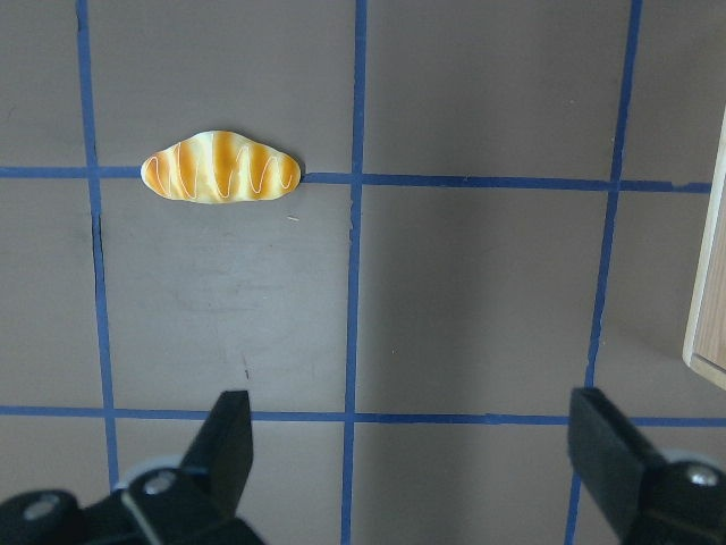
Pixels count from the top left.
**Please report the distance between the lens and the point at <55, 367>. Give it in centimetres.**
Roughly 51.5 centimetres

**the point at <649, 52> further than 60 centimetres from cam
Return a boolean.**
False

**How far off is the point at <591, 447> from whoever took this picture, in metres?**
Roughly 0.130 metres

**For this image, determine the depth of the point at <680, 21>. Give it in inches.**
Roughly 18.1 inches

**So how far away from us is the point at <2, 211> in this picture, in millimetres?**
Roughly 483 millimetres

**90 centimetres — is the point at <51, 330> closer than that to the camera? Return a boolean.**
True

